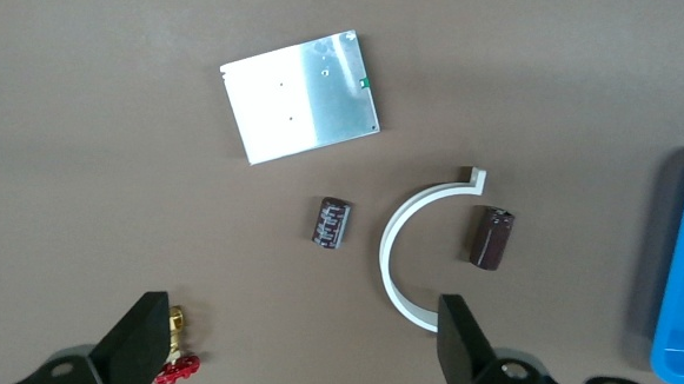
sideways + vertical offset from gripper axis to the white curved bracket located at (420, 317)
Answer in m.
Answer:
right: 0.105m and down: 0.150m
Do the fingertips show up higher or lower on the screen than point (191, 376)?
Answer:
higher
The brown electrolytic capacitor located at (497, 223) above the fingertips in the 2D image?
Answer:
yes
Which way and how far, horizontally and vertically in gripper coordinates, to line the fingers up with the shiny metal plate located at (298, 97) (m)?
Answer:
left: 0.022m and up: 0.085m
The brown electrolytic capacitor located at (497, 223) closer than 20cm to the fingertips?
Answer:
no
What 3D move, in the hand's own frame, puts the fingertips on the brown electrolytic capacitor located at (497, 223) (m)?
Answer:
right: 0.178m, down: 0.042m and forward: 0.297m
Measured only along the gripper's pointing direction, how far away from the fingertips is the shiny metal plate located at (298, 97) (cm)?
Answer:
~27.3cm
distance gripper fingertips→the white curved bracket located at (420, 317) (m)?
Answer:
~0.364m
